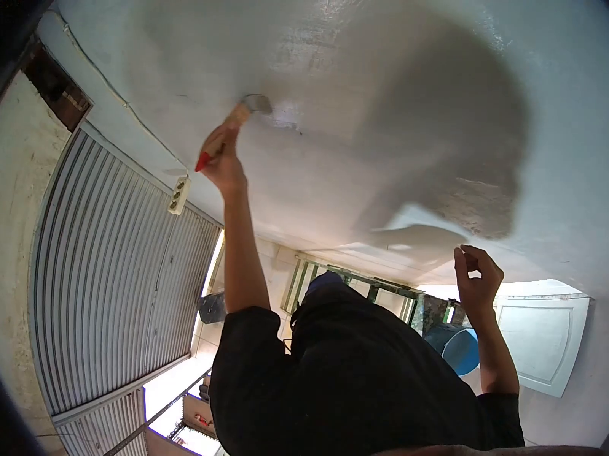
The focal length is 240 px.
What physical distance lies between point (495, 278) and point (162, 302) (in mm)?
2146

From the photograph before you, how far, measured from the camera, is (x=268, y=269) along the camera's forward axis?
94.61 inches

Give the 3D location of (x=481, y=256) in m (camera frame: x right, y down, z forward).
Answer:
(0.286, 0.048, 0.299)

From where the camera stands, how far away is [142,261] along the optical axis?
136.8cm

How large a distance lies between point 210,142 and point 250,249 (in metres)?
0.203

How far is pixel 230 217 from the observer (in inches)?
15.60

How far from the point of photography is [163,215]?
1506mm

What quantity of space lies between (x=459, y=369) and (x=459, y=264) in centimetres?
33.5

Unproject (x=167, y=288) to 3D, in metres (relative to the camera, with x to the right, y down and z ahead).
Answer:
(-1.190, 0.512, 1.729)

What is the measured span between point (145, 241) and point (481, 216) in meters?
1.796

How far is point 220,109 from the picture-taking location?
38.9 centimetres

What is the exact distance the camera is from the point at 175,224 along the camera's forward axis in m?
1.681

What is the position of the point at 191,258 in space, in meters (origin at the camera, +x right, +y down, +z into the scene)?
(-1.077, 0.285, 2.038)

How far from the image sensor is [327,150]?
0.457 m

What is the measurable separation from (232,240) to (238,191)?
0.085 m

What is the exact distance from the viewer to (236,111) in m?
0.359

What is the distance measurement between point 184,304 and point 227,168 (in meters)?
2.184

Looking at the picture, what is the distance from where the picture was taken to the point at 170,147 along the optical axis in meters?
0.705
